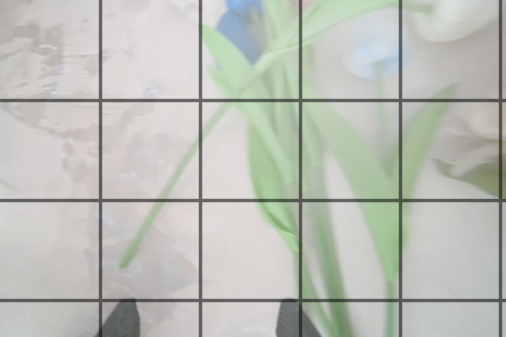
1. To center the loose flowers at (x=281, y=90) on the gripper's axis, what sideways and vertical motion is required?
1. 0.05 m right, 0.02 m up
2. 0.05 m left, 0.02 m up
1. 0.05 m right, 0.02 m up
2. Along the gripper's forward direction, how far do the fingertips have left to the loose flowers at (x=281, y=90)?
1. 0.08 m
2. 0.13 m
2. 0.13 m
